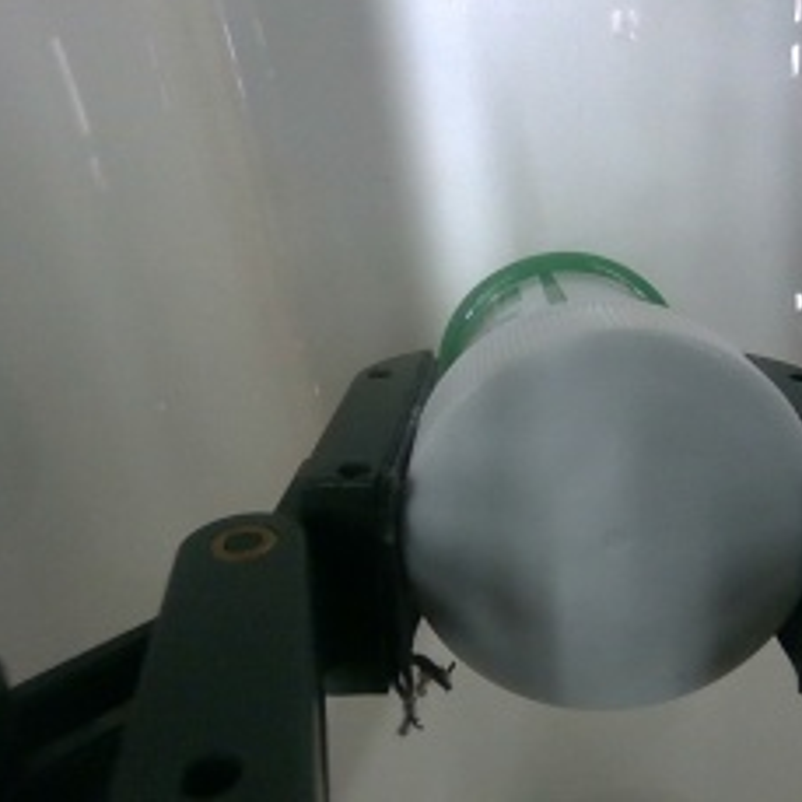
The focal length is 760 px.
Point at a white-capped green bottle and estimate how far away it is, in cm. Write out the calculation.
Position in the image: (614, 520)
Edge pixels: (518, 690), (698, 330)
Size in the image = sqrt((698 - 518)^2 + (690 - 330)^2) = 402 px
Actual size ≈ 4.2 cm
Distance from the camera = focal length * actual size / size in the image = 760 * 4.2 / 402 = 7.9 cm
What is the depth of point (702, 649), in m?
0.080
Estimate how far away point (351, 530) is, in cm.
7.6
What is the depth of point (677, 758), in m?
0.218
